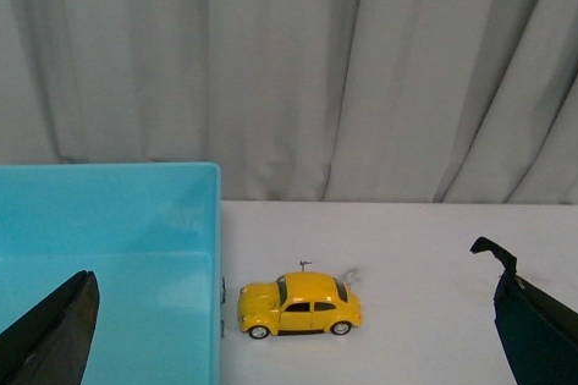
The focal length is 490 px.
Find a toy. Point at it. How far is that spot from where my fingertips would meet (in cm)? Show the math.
Where the fingertips would meet: pixel (285, 274), depth ≈ 10.2 cm
Toy: pixel (304, 302), depth ≈ 39.5 cm
Ahead = object depth − fingertip depth = 39.5 − 10.2 = 29.3 cm
Right of the fingertips ≈ 4.1 cm
Down from the fingertips ≈ 8.4 cm
Straight-line distance = √(ahead² + right² + down²) = √(29.3² + 4.1² + 8.4²) = 30.8 cm
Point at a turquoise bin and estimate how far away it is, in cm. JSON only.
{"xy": [3, 232], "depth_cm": 47.5}
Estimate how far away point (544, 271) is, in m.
0.485
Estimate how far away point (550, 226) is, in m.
0.547
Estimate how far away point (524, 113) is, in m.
0.504
